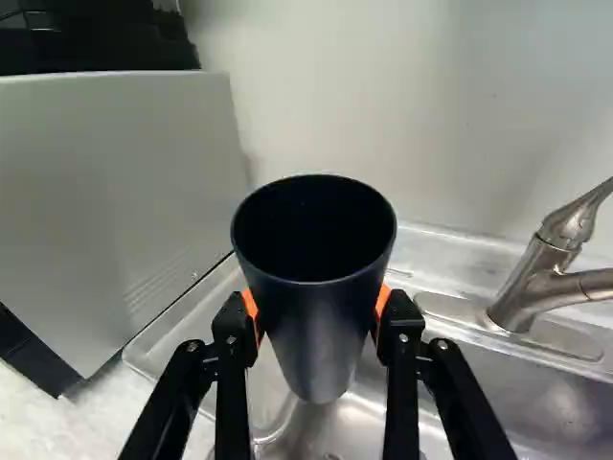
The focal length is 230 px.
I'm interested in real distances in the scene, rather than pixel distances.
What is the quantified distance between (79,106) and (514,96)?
49.5 centimetres

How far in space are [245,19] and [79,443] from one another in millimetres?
608

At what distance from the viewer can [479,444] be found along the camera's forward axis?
7.8cm

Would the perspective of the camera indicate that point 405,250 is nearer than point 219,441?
No

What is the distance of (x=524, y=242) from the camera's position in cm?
37.9

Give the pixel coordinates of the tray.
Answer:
(181, 339)

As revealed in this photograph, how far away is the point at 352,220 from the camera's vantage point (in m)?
0.148

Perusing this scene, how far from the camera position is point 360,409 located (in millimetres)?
431

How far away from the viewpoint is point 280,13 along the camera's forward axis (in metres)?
0.346

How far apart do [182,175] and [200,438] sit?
313 millimetres

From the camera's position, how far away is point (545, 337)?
32.8 cm

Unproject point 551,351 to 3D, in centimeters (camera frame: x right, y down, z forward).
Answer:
(33.5, 16.1, 31.5)

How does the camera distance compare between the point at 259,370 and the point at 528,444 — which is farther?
the point at 528,444

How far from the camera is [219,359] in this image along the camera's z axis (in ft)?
0.367

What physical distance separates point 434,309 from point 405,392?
1.066ft

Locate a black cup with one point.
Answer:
(322, 330)

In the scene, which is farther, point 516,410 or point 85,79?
point 516,410

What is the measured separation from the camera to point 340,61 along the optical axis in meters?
0.351

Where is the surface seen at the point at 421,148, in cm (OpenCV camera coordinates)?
(17.2, -14.6, 37.0)
